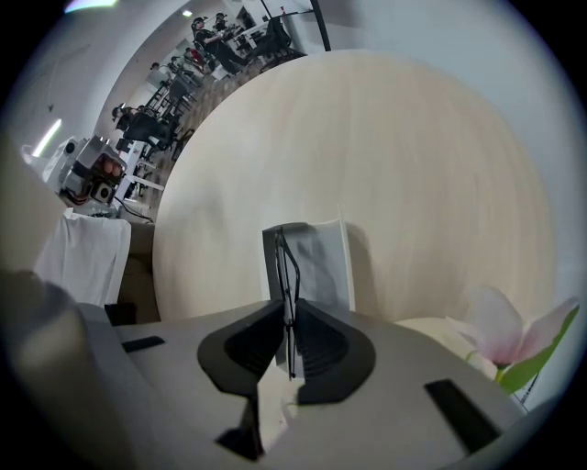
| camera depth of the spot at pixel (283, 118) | 20.2 cm |
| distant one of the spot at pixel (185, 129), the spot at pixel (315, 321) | the spot at pixel (185, 129) |
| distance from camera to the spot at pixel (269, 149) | 20.3 cm |
